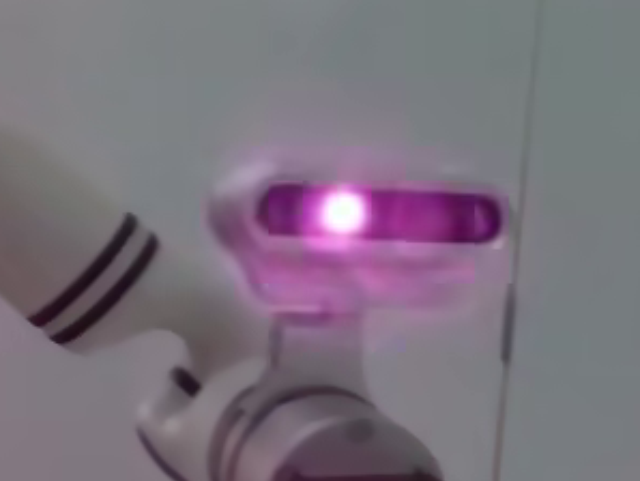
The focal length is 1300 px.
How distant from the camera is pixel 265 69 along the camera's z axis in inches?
28.25

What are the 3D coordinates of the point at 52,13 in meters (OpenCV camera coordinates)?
(-0.143, -0.122, 0.711)

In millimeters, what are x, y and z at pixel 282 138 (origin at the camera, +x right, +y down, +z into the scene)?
(-21, -56, 710)

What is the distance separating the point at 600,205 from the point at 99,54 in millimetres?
290

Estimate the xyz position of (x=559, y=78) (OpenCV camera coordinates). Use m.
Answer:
(0.134, -0.091, 0.718)

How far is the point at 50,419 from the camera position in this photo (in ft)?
2.403

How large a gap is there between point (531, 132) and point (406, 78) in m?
0.077

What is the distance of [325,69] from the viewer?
2.345 ft

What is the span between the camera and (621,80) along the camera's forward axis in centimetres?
72.2

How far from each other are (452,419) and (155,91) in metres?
0.245

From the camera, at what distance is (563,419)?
2.448 feet

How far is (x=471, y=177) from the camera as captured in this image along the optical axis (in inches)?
27.55

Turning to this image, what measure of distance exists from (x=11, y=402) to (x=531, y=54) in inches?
13.45

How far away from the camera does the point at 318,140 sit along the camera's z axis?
710 mm

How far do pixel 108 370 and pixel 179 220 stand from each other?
0.307 ft

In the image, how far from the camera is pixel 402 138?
0.701m

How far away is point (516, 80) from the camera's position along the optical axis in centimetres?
70.6
